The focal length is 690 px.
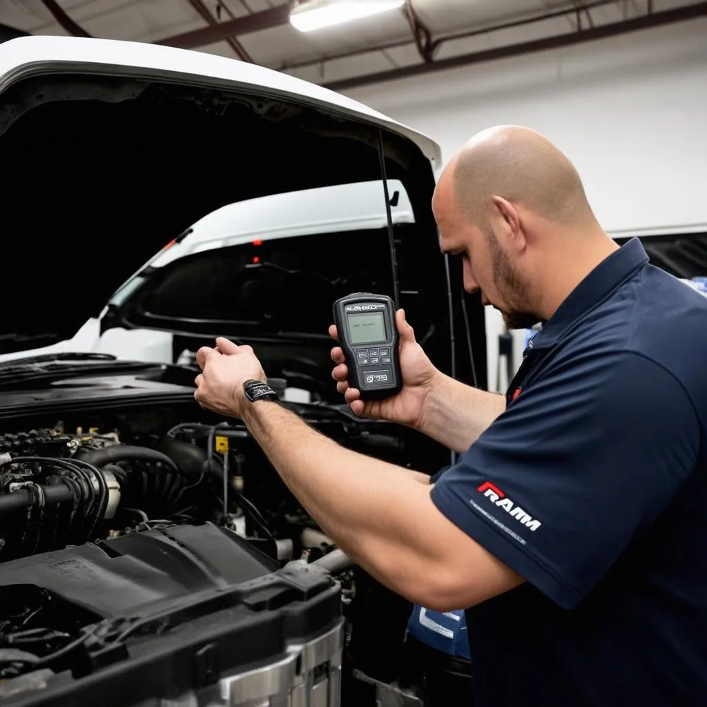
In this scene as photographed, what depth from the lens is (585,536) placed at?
88 cm

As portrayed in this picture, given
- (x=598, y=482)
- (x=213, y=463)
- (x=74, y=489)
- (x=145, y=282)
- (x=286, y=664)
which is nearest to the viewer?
(x=598, y=482)

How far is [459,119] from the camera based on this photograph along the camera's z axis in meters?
5.82

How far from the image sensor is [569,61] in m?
5.16

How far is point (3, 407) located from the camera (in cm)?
190

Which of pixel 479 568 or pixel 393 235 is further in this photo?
pixel 393 235

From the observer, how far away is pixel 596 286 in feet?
3.61

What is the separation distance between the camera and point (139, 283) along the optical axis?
283 cm

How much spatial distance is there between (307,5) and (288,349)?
2930 mm

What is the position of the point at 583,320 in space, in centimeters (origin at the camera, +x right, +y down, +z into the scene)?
(35, -5, 107)

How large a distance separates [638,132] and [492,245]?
435 cm

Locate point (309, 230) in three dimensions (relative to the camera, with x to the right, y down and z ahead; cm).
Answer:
(-17, -47, 262)

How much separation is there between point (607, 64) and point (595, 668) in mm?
4953

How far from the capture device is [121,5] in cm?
559

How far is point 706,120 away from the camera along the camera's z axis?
15.2ft

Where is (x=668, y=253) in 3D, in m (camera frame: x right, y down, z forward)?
(2.19, -0.70, 4.82)

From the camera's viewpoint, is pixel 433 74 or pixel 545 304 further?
pixel 433 74

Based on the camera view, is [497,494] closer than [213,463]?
Yes

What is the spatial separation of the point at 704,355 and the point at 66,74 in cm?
127

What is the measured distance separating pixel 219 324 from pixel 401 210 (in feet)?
3.65

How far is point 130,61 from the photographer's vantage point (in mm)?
1430

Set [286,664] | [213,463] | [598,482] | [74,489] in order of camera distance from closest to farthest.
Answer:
[598,482] → [286,664] → [74,489] → [213,463]

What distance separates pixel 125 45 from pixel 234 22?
427cm
